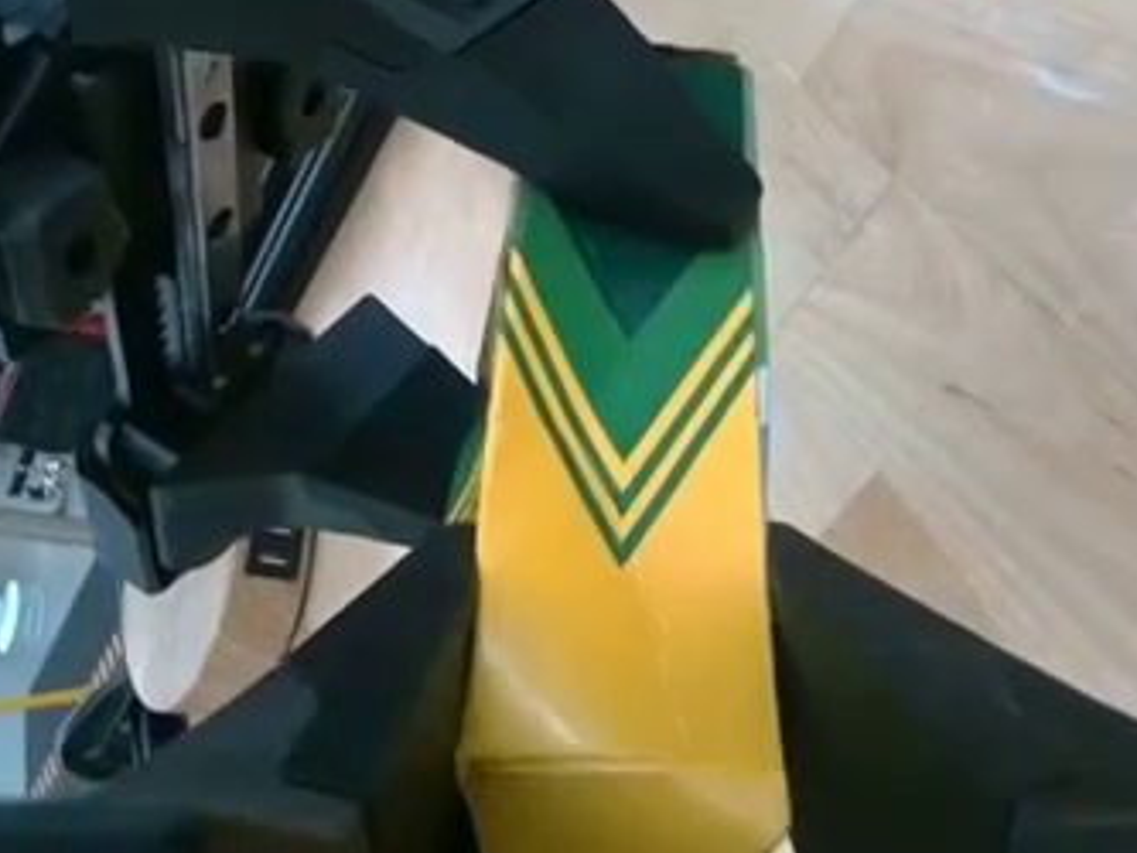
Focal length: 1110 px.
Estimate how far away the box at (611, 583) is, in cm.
9.3
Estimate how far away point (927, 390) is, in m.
0.224
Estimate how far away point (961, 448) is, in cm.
21.5
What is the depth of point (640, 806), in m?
0.082
